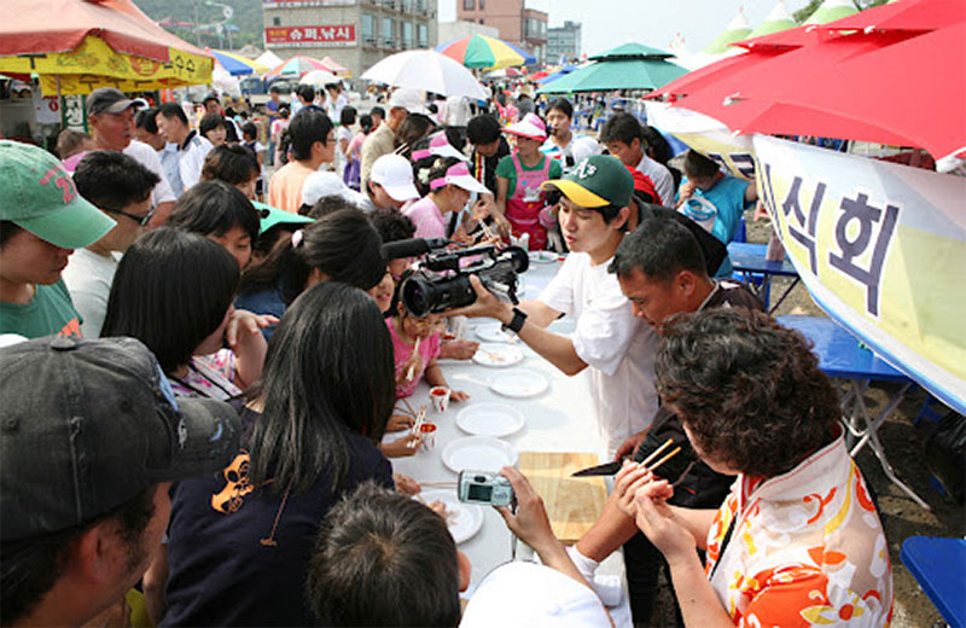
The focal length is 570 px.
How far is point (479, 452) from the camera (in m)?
2.230
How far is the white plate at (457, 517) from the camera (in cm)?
191.5
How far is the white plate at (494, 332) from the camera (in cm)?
356.1
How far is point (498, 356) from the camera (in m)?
3.225
